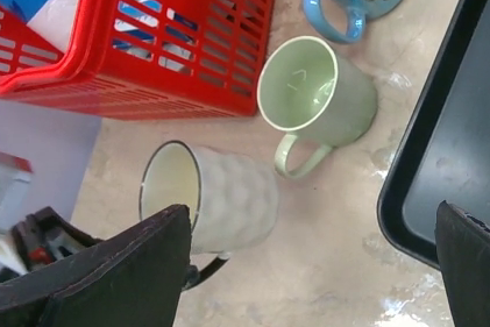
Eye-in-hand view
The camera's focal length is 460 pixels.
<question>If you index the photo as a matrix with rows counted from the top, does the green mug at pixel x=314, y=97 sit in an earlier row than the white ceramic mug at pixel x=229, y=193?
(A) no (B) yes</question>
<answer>B</answer>
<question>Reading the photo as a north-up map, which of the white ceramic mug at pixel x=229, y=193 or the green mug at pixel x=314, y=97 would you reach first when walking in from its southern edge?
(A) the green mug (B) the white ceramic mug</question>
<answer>B</answer>
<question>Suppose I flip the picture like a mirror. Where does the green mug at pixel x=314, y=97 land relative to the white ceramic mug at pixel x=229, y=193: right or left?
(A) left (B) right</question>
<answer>A</answer>
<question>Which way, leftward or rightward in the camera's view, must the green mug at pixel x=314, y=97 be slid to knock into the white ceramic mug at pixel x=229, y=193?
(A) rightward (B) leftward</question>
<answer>B</answer>
